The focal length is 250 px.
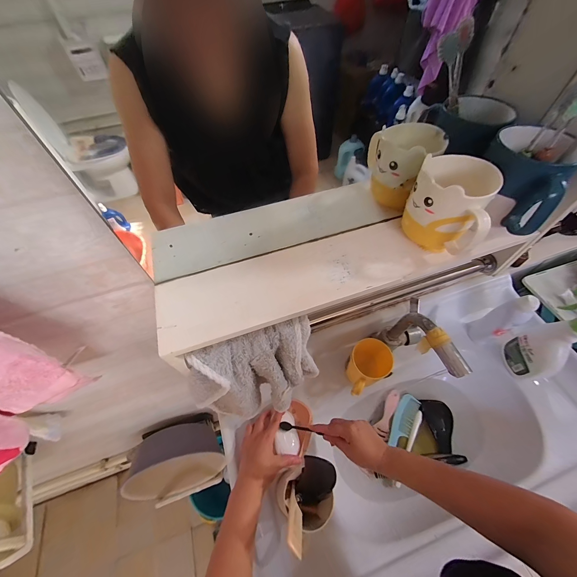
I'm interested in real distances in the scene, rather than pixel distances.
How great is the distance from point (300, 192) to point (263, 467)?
25.43 inches

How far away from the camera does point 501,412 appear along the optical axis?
600 millimetres

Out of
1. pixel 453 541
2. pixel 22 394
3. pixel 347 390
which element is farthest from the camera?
pixel 347 390

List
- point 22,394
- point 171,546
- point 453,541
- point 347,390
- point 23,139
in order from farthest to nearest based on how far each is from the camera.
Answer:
1. point 171,546
2. point 347,390
3. point 453,541
4. point 22,394
5. point 23,139

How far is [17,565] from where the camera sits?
3.330ft

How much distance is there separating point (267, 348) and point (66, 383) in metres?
0.22

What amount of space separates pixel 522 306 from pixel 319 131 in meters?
2.43

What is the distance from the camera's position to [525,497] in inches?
12.19

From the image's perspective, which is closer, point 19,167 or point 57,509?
point 19,167

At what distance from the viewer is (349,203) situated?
1.286ft

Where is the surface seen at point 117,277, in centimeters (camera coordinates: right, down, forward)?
(-19.2, -1.2, 28.5)

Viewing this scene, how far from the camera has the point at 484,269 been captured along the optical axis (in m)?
0.41

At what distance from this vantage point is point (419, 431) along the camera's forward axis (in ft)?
2.06

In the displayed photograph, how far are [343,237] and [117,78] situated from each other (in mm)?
552

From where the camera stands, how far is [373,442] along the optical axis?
17.89 inches

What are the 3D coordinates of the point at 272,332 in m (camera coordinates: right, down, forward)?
(-0.021, 0.058, 0.335)

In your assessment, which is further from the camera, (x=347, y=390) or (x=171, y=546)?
(x=171, y=546)

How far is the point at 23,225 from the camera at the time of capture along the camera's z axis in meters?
0.21

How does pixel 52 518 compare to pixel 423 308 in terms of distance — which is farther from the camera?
pixel 52 518

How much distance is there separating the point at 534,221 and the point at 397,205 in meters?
0.14

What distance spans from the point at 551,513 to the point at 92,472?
117.4cm

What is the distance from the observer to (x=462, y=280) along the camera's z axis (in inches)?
25.72

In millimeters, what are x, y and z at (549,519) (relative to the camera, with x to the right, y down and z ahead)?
(297, 263, 287)
